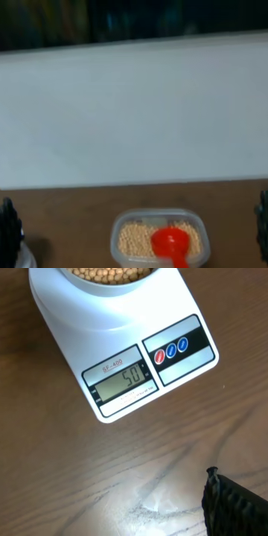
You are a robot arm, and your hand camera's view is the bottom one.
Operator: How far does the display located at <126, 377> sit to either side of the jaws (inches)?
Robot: Roughly 1.1in right for the display located at <126, 377>.
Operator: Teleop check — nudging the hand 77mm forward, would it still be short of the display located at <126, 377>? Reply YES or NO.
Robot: YES
